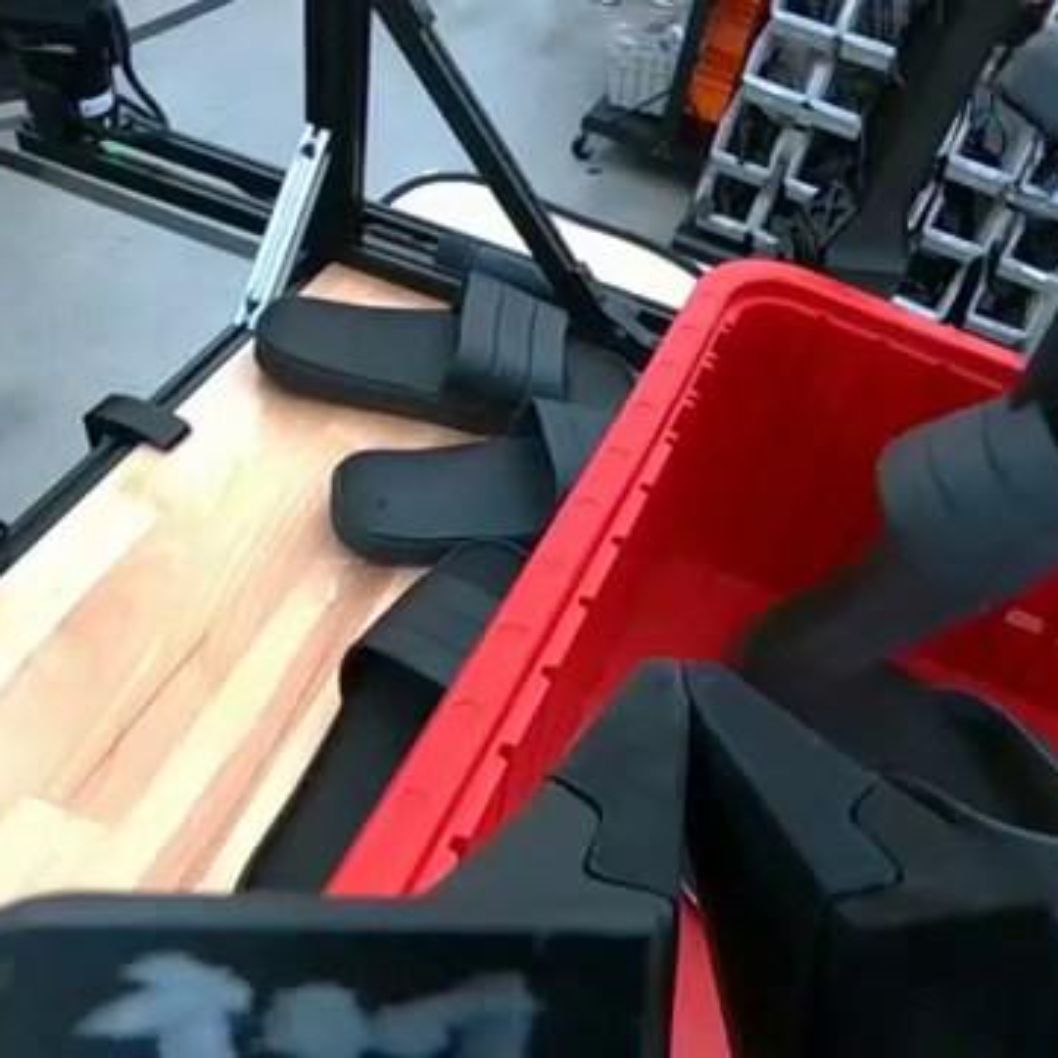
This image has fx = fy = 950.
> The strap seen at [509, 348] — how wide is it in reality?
It measures about 0.072 meters.
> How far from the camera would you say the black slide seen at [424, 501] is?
0.571 meters or so.
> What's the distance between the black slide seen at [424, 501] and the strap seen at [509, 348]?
It comes to 0.126 meters.
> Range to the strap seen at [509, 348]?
It's about 0.627 meters away.
